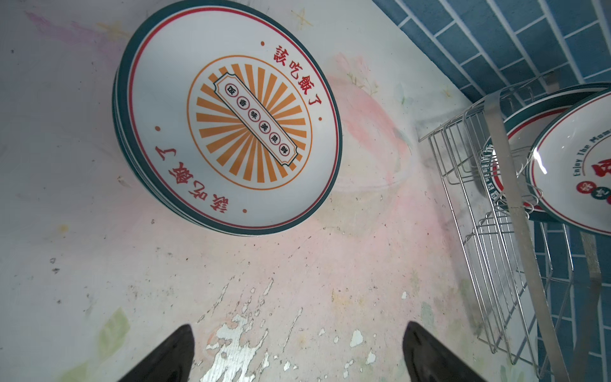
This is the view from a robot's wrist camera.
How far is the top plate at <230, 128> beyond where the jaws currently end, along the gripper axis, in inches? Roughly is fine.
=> 5
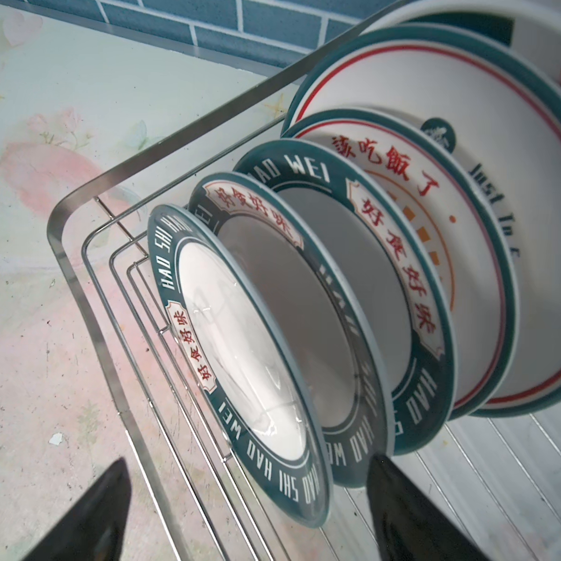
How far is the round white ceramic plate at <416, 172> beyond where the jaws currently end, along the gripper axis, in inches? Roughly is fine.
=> 3
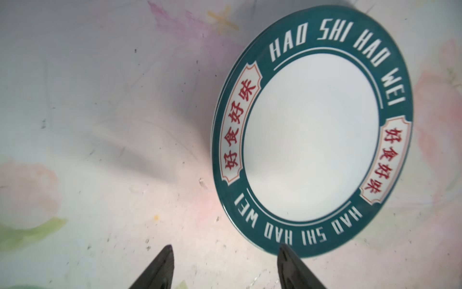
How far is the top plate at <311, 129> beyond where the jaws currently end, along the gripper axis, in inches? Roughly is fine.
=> 3
